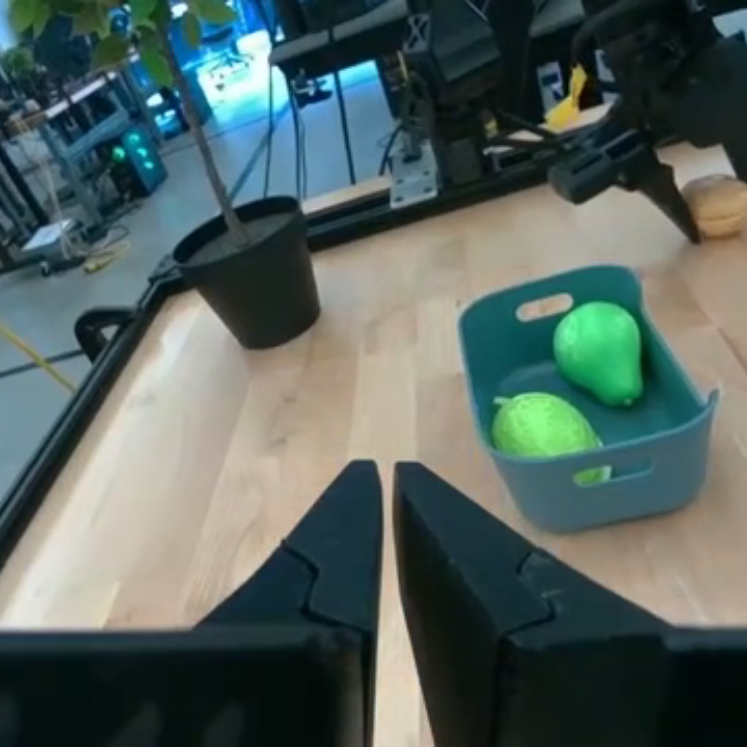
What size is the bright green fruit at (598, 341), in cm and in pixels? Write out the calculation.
True span: about 5.5 cm
Edges: (598, 301), (598, 399)
Apparent span = 399 - 301 = 98 px
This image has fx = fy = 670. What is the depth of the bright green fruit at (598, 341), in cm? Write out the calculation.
Depth = focal length * true span / apparent span = 670 * 5.5 / 98 = 37.6 cm
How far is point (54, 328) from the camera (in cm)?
329.0
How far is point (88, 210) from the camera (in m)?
4.375
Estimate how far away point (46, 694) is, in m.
0.036
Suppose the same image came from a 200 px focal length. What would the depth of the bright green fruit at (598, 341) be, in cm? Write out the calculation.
Depth = focal length * true span / apparent span = 200 * 5.5 / 98 = 11.2 cm
